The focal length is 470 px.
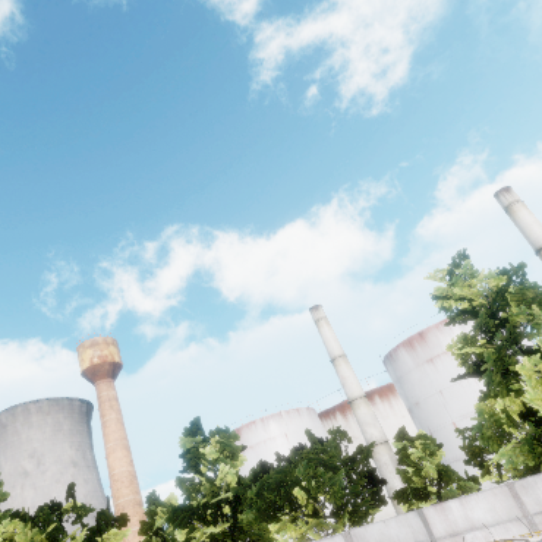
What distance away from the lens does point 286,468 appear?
78.6ft

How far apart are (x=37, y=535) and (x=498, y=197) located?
46025mm

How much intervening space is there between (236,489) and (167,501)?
32.0ft

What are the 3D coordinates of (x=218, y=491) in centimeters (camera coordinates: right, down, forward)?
(-287, 1183, 2395)

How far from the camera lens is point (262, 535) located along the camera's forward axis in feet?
76.2

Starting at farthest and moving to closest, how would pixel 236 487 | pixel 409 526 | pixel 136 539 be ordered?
1. pixel 136 539
2. pixel 236 487
3. pixel 409 526

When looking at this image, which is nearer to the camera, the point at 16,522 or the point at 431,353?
the point at 16,522

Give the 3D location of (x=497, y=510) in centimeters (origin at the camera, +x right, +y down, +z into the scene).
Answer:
(658, 728, 1489)

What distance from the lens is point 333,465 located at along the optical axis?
20.9 m

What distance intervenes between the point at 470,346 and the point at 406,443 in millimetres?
12840

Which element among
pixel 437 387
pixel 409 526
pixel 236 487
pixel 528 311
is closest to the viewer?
pixel 409 526

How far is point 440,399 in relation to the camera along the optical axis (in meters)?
45.4

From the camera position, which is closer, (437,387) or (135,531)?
(437,387)

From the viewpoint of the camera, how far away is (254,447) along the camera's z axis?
5591 centimetres

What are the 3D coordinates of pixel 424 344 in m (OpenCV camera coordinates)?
(13.93, 7.38, 47.21)

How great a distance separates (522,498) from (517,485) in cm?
36

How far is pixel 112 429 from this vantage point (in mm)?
71353

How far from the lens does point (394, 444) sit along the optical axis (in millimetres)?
27975

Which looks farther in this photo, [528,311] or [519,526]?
[528,311]

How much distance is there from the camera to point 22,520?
2501 cm

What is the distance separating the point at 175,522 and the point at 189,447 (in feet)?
14.5

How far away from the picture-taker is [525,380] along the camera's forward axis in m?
16.1

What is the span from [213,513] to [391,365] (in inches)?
1236
